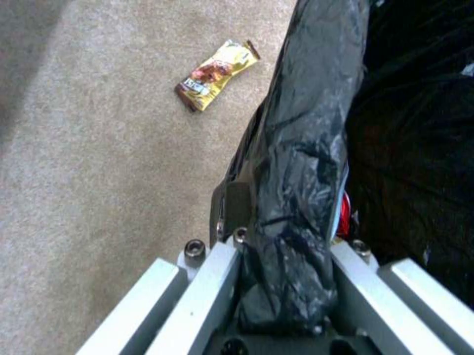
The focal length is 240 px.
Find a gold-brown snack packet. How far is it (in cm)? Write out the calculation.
Pixel: (216, 75)
Edge pixels: (184, 103), (252, 43)
Size in pixels = sqrt((252 - 184)^2 + (103 - 43)^2) = 91 px
Real size: about 19.8 cm
Depth = focal length * real size / size in pixels = 240 * 19.8 / 91 = 52.2 cm
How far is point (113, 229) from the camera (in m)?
0.42
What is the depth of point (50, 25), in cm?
44.4
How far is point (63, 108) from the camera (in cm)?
42.4
